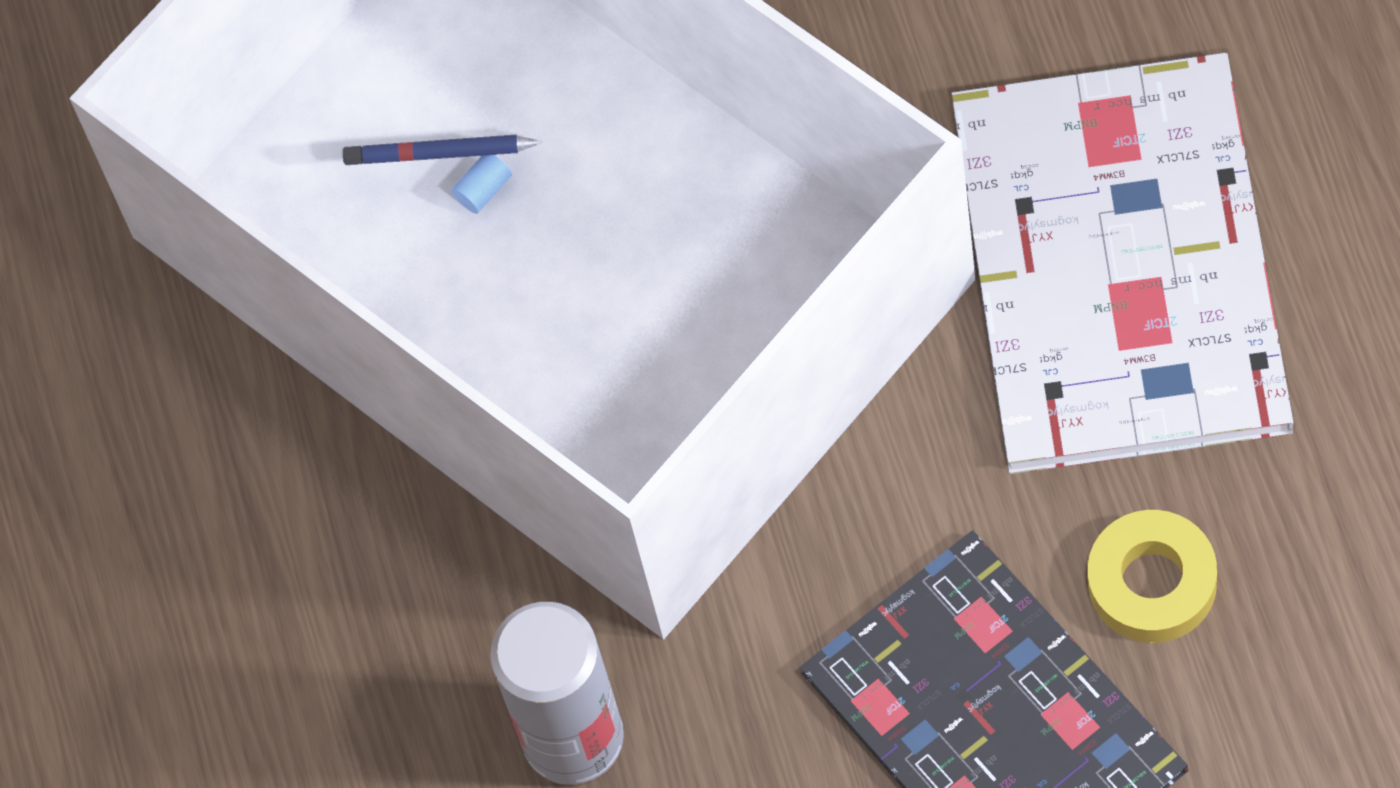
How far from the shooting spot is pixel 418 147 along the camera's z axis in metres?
2.751

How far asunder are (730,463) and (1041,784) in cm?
22.9

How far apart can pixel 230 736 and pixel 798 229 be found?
0.409 m

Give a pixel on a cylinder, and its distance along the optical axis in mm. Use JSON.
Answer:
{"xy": [481, 182], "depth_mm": 2751}

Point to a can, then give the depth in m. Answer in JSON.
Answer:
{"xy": [557, 692], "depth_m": 2.513}

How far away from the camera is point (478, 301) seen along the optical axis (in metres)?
2.744

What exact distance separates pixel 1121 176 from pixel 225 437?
1.638 ft

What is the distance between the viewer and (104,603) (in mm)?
2698

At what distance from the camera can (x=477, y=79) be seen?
9.178 feet

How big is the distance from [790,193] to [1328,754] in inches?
16.79

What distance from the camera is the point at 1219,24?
2773mm

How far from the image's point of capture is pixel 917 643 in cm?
263.6

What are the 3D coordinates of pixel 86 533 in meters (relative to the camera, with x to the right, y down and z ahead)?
(-0.327, 0.074, 2.715)

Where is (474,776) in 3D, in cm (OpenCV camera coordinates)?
(-11.7, 19.8, 264.1)

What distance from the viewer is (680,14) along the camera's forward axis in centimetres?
270.0

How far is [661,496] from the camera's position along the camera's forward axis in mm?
2524
